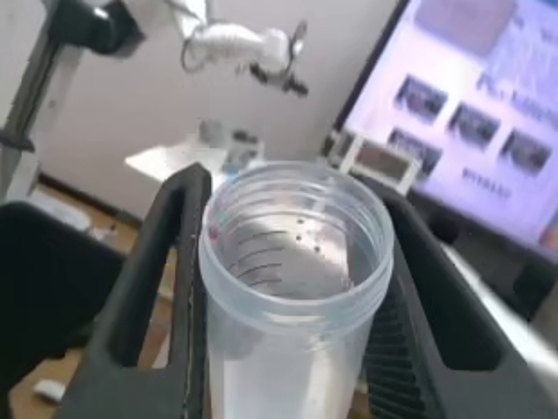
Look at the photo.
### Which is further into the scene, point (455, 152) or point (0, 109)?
point (455, 152)

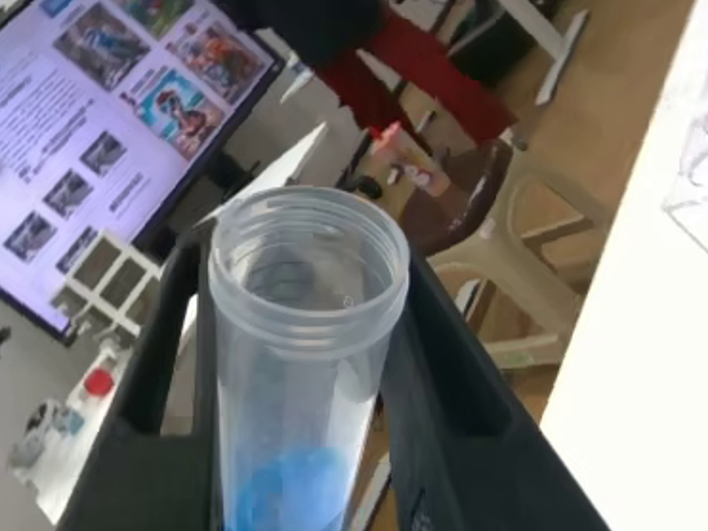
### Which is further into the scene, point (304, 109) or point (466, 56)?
point (304, 109)

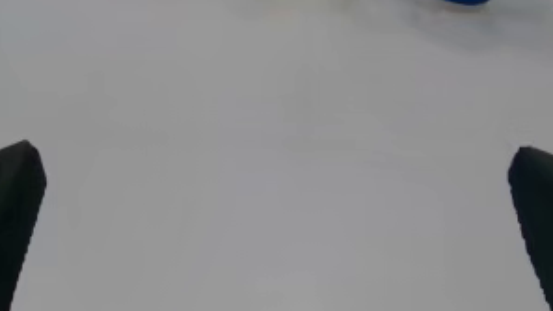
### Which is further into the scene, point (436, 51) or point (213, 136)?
point (436, 51)

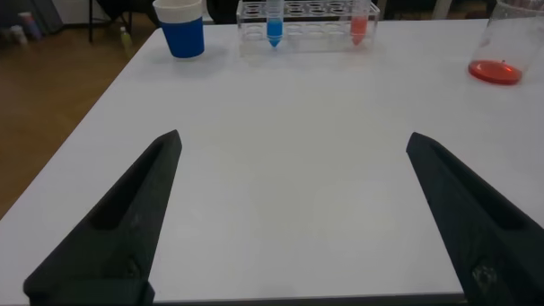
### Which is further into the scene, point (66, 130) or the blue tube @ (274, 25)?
point (66, 130)

